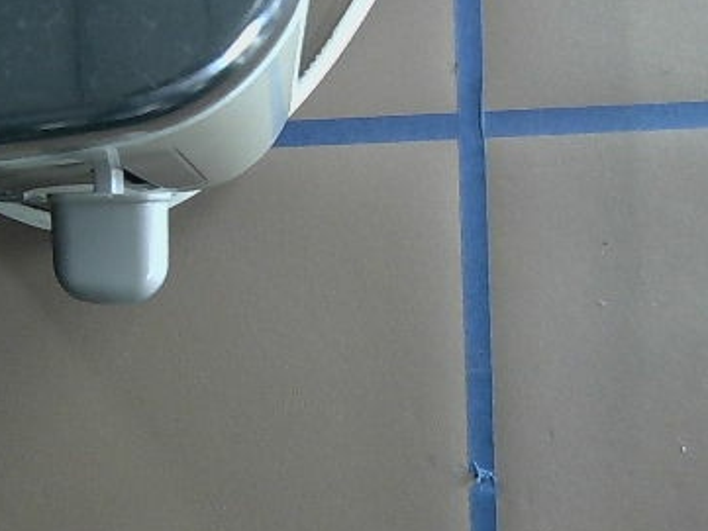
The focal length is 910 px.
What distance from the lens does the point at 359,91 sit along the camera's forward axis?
348mm

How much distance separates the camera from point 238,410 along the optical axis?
1.136 ft

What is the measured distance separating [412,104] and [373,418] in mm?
120

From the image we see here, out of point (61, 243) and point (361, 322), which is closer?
point (61, 243)

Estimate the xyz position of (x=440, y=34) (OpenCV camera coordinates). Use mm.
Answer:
(32, -87, 350)

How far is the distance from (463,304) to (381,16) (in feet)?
0.370

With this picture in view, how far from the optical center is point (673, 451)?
0.361 metres

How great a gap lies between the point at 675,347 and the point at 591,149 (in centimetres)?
8.2

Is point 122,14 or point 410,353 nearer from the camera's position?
point 122,14

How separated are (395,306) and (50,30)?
0.211 metres

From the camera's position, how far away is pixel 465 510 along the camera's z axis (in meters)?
0.355

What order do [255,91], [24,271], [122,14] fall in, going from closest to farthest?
[122,14] < [255,91] < [24,271]

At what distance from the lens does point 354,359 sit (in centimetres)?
35.0

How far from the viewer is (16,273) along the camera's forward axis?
1.107 ft

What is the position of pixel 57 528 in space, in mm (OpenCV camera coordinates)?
(-114, 102, 341)

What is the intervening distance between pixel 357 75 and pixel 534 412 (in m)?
0.145

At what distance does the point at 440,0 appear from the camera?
35.0 cm

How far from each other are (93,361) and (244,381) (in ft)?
0.192

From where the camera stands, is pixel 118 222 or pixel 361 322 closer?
pixel 118 222

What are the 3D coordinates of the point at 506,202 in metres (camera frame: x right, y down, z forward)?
(0.057, -0.024, 0.354)

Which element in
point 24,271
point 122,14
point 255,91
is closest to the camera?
point 122,14

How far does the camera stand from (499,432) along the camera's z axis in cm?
35.5

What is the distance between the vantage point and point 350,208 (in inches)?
13.72
